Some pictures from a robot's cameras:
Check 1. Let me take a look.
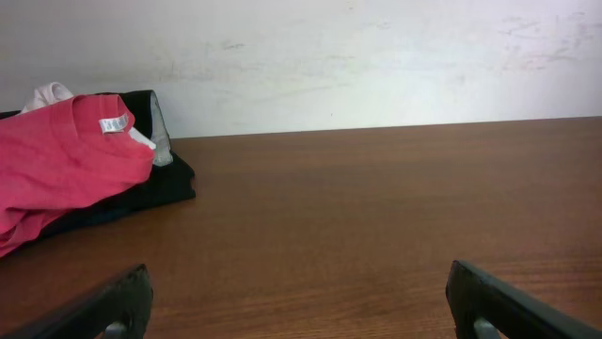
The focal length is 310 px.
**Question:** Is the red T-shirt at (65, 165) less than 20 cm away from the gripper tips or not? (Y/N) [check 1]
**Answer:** N

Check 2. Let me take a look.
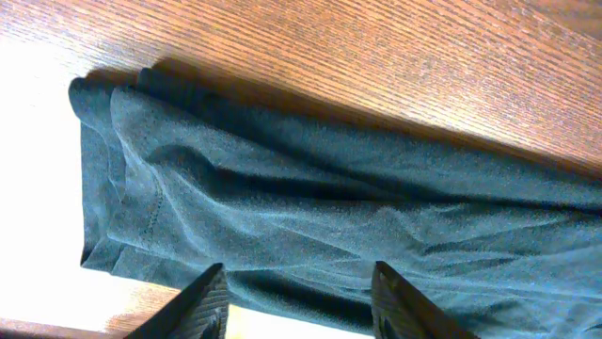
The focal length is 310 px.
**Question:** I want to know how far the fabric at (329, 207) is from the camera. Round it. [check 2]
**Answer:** 16 cm

